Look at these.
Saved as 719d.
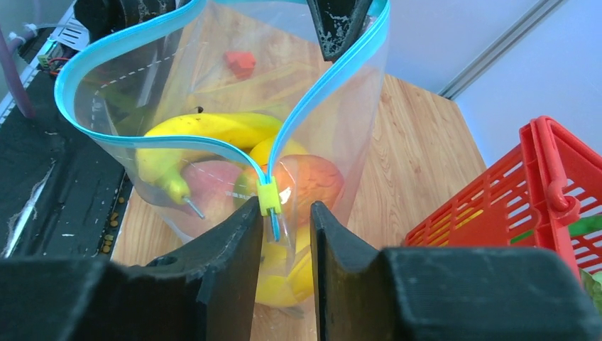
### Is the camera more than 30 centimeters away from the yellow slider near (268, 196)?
no

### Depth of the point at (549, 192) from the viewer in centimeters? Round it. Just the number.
23

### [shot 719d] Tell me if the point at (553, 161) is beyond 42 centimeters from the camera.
no

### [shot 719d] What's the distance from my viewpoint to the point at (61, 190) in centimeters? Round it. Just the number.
30

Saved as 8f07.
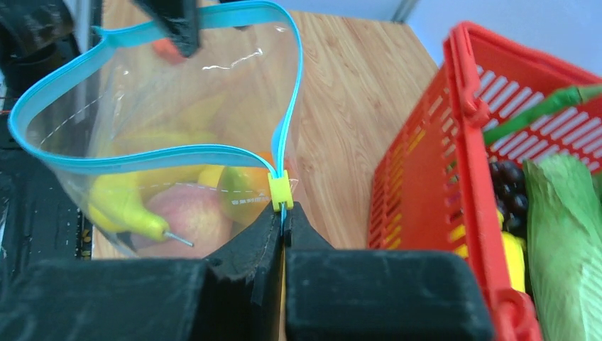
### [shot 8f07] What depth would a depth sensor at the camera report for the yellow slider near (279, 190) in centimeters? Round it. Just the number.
12

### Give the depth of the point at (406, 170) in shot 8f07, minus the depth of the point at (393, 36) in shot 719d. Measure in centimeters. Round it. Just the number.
-38

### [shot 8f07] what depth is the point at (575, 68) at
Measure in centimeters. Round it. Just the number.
32

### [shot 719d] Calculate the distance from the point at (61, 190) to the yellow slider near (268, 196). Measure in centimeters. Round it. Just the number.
28

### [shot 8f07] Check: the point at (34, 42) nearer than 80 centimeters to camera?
yes

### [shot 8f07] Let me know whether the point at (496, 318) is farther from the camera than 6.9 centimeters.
yes

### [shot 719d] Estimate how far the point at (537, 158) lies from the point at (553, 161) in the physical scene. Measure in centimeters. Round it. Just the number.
2

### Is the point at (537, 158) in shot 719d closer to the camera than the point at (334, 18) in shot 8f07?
yes

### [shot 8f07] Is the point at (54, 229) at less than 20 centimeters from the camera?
no

